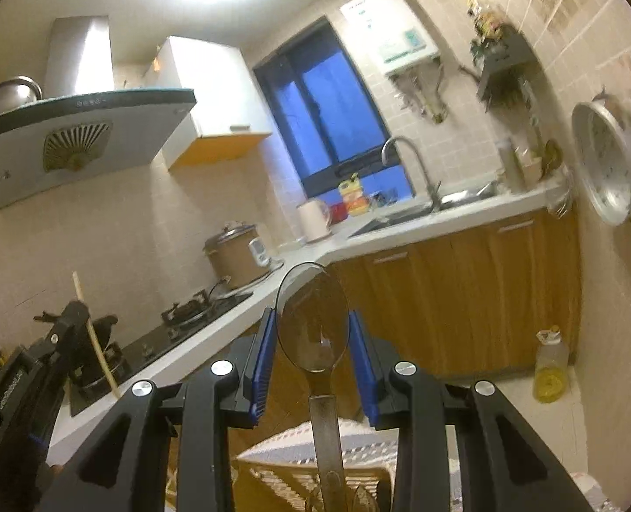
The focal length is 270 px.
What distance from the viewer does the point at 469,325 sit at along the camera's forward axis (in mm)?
938

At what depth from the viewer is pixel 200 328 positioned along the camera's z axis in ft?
2.39

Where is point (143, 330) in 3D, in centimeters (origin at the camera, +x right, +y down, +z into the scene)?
(-75.6, 32.9, 98.3)

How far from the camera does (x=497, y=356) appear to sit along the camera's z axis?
35.62 inches

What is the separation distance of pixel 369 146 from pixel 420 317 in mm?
1044

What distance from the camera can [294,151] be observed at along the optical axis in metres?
1.79

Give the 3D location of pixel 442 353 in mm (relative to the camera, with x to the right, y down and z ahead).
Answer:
(560, 430, 1046)

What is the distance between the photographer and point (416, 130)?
1.28m

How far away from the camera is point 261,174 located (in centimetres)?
158.9

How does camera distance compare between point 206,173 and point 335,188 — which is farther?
point 335,188

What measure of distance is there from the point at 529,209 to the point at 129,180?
65.33 inches

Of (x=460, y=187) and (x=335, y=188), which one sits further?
(x=335, y=188)

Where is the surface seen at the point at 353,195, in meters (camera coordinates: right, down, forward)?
(0.235, -0.371, 1.630)

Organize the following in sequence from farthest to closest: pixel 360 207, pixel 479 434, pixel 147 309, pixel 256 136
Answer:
pixel 360 207, pixel 256 136, pixel 147 309, pixel 479 434

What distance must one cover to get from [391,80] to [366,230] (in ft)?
2.79

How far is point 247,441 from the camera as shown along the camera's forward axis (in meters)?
0.65

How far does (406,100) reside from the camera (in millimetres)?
1227

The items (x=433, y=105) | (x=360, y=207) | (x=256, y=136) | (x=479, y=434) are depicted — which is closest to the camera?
(x=479, y=434)

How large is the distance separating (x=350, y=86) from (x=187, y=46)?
99.7 centimetres

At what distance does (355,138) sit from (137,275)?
1.42 metres

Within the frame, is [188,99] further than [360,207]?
No

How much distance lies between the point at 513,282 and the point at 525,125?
689 mm

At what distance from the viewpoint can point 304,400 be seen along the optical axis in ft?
2.87
